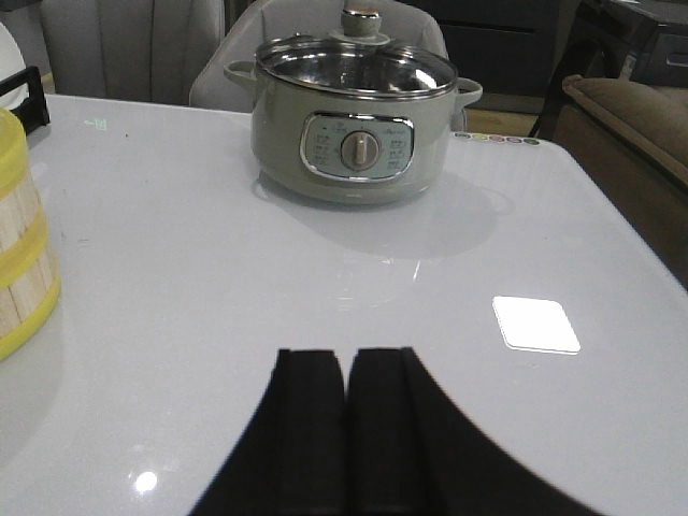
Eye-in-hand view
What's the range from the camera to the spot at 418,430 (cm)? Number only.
8.9
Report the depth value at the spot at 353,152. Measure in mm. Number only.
548
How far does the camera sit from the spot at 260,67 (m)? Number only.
0.576
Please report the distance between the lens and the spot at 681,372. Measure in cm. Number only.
44.1
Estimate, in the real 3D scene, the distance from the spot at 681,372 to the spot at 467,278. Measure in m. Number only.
0.190
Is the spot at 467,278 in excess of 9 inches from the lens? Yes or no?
Yes
